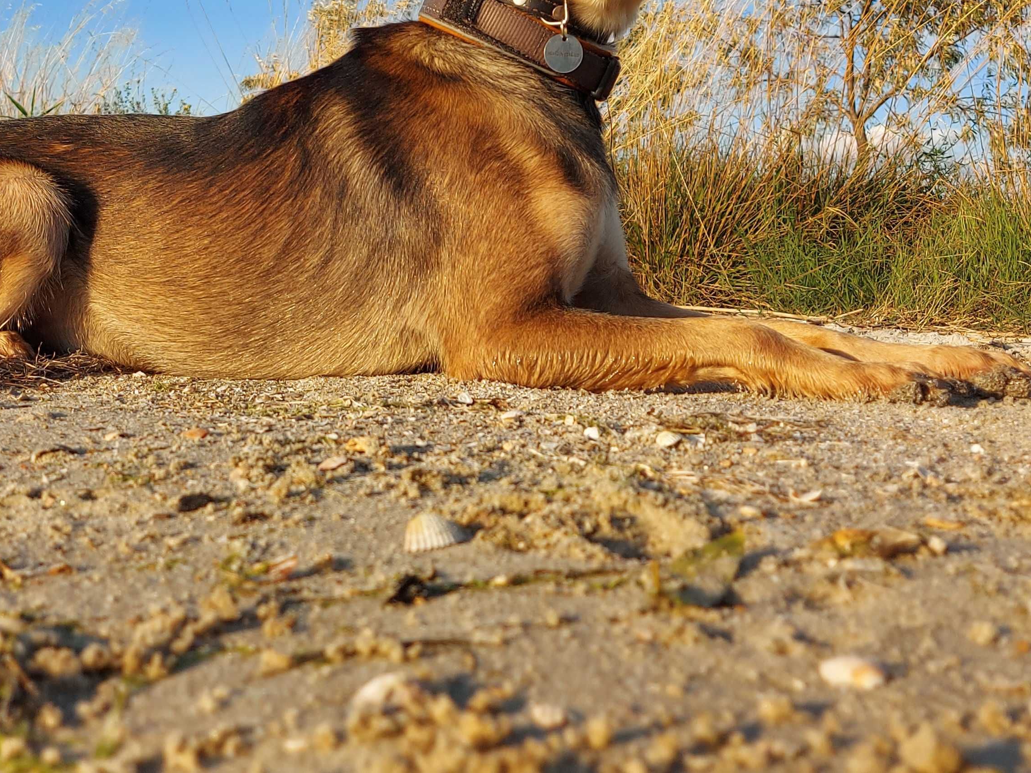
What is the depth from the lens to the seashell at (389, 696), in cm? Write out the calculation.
Edges: (349, 705), (420, 687)
Real size across the line of sight ≈ 2.7 cm
Apparent size = √((420 − 349)² + (705 − 687)²) = 73 px
Focal length ≈ 1810 px
Depth = focal length × real size / apparent size = 1810 × 2.7 / 73 = 66.9 cm
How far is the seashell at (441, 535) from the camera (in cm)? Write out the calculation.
Edges: (403, 547), (471, 532)
Real size across the line of sight ≈ 3.7 cm
Apparent size = √((471 − 403)² + (547 − 532)²) = 70 px
Depth = focal length × real size / apparent size = 1810 × 3.7 / 70 = 95.7 cm
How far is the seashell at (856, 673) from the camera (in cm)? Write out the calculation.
Edges: (818, 667), (886, 677)
Real size across the line of sight ≈ 2.7 cm
Apparent size = √((886 − 818)² + (677 − 667)²) = 69 px
Depth = focal length × real size / apparent size = 1810 × 2.7 / 69 = 70.8 cm
